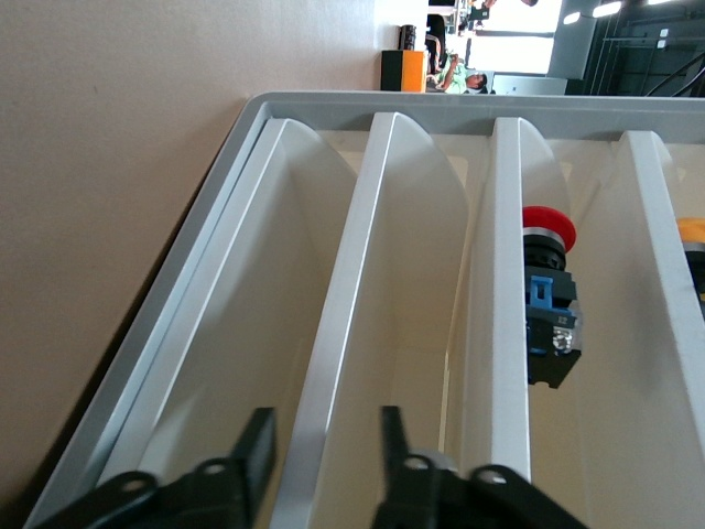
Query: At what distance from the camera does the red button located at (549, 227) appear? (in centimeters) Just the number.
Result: 20.1
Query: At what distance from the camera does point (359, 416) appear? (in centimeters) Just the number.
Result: 19.5
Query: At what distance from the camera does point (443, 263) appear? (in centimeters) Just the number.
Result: 29.1
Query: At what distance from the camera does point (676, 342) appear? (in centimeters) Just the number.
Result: 15.6
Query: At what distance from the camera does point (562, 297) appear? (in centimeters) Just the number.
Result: 17.3
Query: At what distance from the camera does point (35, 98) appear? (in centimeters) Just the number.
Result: 12.8
